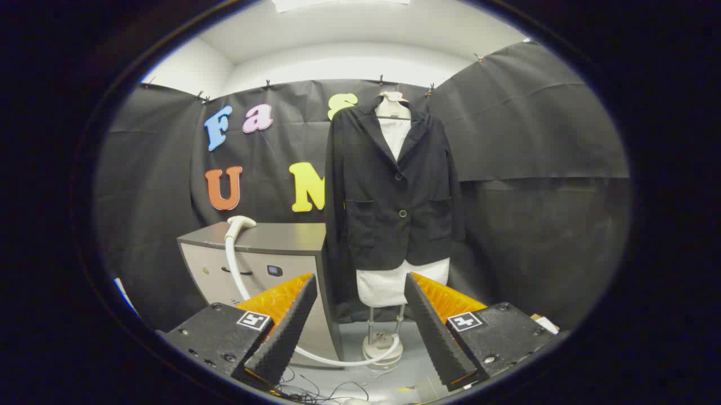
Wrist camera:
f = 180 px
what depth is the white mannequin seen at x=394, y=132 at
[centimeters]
Around 54.9 cm

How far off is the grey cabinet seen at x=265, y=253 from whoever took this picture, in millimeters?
Around 401 mm

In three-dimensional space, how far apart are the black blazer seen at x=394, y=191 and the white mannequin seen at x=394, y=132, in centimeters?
Around 22.9 cm

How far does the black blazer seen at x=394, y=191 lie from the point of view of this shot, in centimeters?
Around 54.3 cm

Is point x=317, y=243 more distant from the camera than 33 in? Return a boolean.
False

